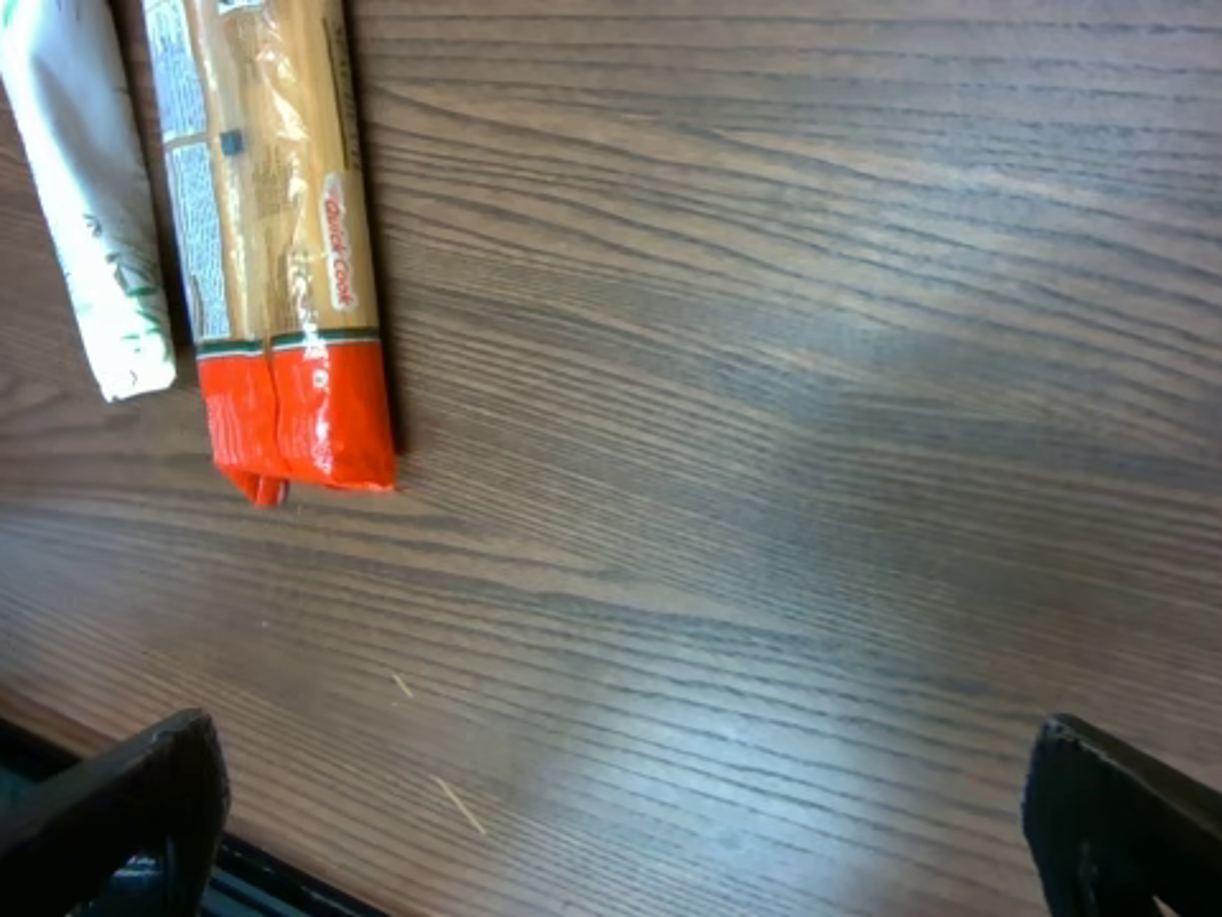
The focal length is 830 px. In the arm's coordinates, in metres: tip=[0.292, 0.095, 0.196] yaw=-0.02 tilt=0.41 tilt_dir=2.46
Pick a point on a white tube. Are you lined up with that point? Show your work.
White tube: pixel (54, 47)
Where the gripper would land: (817, 455)
Offset right in the picture ~ -0.300 m
Offset up in the picture ~ 0.153 m
Picture right, in the arm's axes = (cos(yaw), sin(yaw)) = (cos(-0.02), sin(-0.02)) = (1.000, -0.020)
Picture up, in the arm's axes = (-sin(yaw), cos(yaw)) = (0.020, 1.000)
Move = offset right * picture right + offset up * picture up = -0.300 * (1.000, -0.020) + 0.153 * (0.020, 1.000) = (-0.297, 0.159) m
New position = tip + move = (0.292, 0.095) + (-0.297, 0.159) = (-0.005, 0.254) m
Length of the move = sqrt((-0.297)**2 + 0.159**2) = 0.337 m
Lined up (within 0.02 m)? 0.337 >= 0.02, so no
